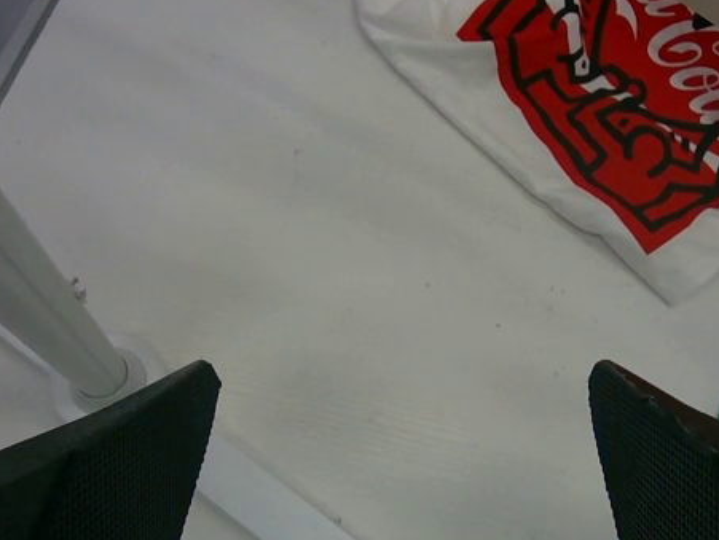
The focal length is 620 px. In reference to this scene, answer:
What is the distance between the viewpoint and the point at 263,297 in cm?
38.9

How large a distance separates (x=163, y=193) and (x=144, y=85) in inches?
3.14

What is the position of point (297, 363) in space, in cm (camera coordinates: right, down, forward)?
(-3.7, 5.7, 37.7)

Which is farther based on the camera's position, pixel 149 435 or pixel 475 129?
pixel 475 129

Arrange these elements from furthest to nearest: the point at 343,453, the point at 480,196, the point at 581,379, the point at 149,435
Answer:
the point at 480,196 → the point at 581,379 → the point at 343,453 → the point at 149,435

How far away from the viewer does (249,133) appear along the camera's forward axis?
42.7 cm

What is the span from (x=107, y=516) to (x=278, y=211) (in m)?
0.315

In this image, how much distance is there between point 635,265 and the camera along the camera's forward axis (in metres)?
0.420

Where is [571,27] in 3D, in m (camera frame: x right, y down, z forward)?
(0.155, -0.177, 0.447)

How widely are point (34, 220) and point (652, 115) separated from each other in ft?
1.394

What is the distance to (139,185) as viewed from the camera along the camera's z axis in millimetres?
405

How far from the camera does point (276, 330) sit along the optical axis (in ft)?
1.256

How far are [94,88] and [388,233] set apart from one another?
0.689ft

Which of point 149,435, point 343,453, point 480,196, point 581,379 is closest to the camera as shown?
point 149,435

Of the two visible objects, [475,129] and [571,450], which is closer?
[571,450]

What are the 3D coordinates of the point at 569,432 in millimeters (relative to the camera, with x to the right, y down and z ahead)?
(134, 104, 381)

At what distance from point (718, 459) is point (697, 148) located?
43.3 centimetres

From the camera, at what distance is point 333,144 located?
1.418 feet

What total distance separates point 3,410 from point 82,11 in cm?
26.4

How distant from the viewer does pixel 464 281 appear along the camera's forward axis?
40.9cm

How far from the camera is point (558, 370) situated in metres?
0.395

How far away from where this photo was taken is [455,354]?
39.1 cm

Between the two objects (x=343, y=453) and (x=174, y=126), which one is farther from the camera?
(x=174, y=126)
